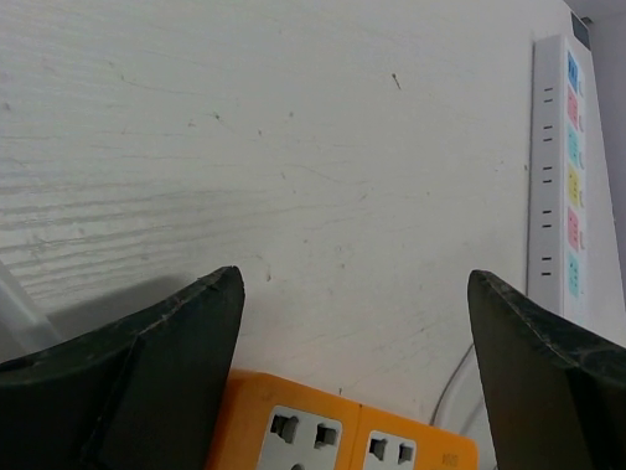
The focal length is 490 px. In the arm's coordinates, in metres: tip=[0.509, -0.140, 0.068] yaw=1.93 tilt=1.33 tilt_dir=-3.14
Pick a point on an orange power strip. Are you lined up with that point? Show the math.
Orange power strip: at (343, 444)
Going straight down, the gripper lands at: (253, 290)
Gap right in the image ≈ 0.018 m
Gap up in the image ≈ -0.052 m
Image right, in the arm's axes = (cos(yaw), sin(yaw)) = (cos(1.93), sin(1.93)) = (-0.352, 0.936)
Image up, in the arm's axes = (-sin(yaw), cos(yaw)) = (-0.936, -0.352)
Move = gap right × image right + gap up × image up = 0.018 × (-0.352, 0.936) + (-0.052) × (-0.936, -0.352) = (0.042, 0.035) m
Target = tip + move = (0.509, -0.140) + (0.042, 0.035) = (0.551, -0.105) m
Length of the move = √(0.042² + 0.035²) = 0.055 m
Lined up (within 0.02 m)? 0.055 ≥ 0.02, so no
